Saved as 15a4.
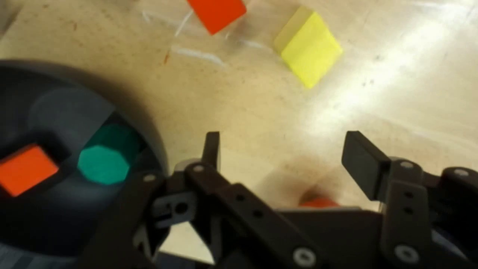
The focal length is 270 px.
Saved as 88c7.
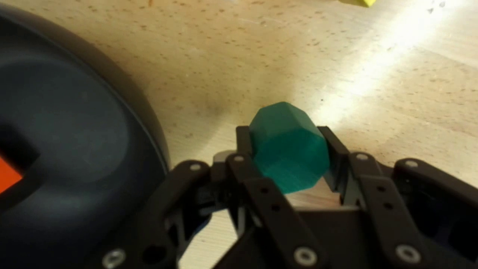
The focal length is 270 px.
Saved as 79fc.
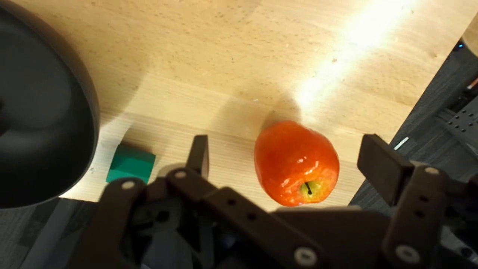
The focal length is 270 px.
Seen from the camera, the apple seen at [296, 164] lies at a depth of 0.231 m.
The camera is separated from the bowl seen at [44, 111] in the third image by 0.253 m.
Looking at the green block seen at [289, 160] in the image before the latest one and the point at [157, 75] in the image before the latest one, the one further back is the point at [157, 75] in the image before the latest one.
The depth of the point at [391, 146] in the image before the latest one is 0.209 m.
